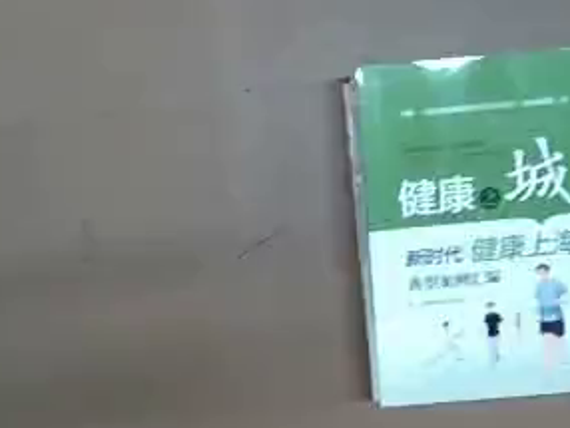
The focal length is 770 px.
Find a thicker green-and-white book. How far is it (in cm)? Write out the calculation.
Pixel: (487, 223)
Endpoints: (476, 56), (503, 400)
Apparent size = √((503 − 476)² + (400 − 56)²) = 345 px
Physical size ≈ 24.1 cm
Distance = focal length × physical size ÷ apparent size = 770 × 24.1 ÷ 345 = 53.8 cm
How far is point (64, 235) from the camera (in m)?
0.58
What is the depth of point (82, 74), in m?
0.56
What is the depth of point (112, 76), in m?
0.56
